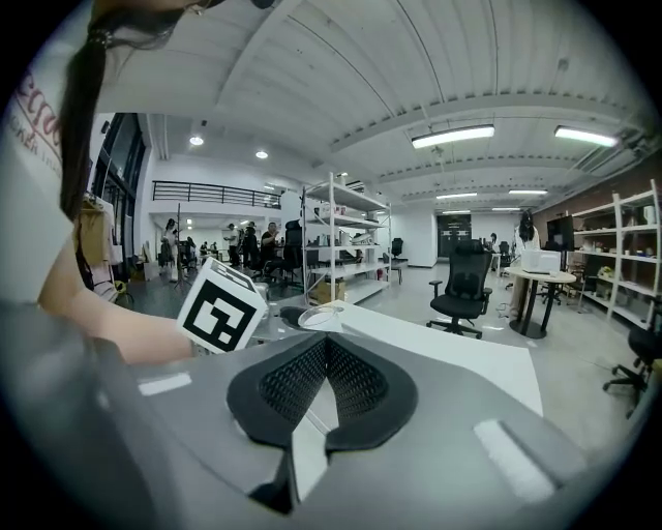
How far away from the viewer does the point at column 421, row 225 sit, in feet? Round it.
16
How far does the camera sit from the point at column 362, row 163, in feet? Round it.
9
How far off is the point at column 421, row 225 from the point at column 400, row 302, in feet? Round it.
12
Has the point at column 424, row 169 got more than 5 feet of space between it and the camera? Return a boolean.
True
